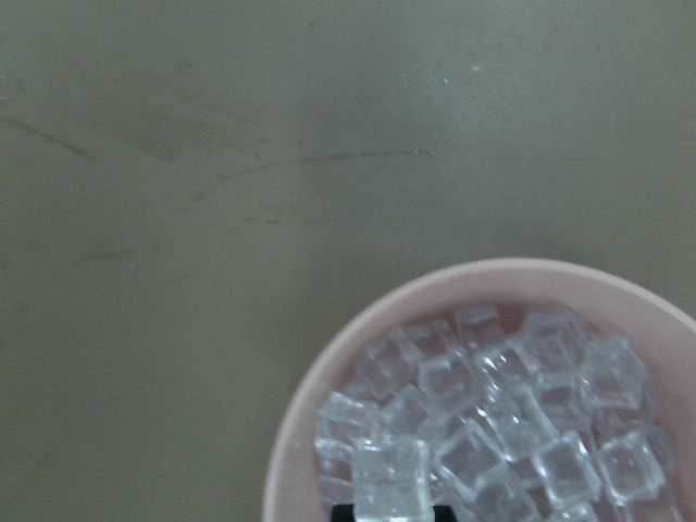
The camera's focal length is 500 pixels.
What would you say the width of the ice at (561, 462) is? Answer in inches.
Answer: It measures about 0.9 inches.
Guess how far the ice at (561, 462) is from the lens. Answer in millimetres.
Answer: 217 millimetres from the camera.
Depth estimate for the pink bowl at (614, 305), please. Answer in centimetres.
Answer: The pink bowl at (614, 305) sits about 20.8 centimetres away.
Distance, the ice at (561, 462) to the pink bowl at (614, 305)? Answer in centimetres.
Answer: About 7.2 centimetres apart.
